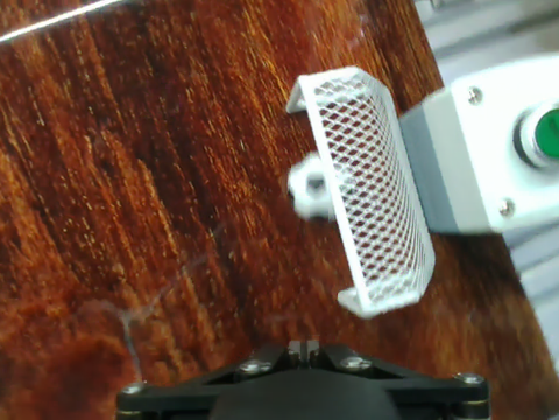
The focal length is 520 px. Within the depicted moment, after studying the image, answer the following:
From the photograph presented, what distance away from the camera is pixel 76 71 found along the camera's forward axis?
0.28 metres

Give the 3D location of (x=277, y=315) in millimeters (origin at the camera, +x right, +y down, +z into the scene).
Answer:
(-1, 58, 289)

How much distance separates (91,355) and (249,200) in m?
0.11

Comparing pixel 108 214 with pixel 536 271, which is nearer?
pixel 108 214

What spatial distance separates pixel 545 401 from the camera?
0.30 m

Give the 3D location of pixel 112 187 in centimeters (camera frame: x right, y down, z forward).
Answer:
(-8.7, -1.2, 28.1)

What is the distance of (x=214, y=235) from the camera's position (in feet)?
0.94

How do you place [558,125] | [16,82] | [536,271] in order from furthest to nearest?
1. [536,271]
2. [16,82]
3. [558,125]

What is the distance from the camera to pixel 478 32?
0.31 m

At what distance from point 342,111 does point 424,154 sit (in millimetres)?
65

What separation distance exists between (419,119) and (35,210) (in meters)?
0.20

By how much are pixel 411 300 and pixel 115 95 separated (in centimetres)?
18.3

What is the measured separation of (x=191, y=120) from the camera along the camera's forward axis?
0.29 meters

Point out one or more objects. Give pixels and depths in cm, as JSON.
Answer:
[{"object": "goal", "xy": [365, 191], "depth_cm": 24.1}, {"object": "green button", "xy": [553, 132], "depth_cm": 21.9}, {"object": "table", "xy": [89, 200], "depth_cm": 28.0}, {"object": "soccer ball", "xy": [312, 190], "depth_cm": 29.2}, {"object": "white box", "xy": [515, 139], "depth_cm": 22.5}]

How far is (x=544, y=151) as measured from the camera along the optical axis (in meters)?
0.22

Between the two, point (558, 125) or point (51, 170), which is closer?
point (558, 125)

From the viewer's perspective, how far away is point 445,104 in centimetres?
23.7

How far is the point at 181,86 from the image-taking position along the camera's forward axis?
28.6cm
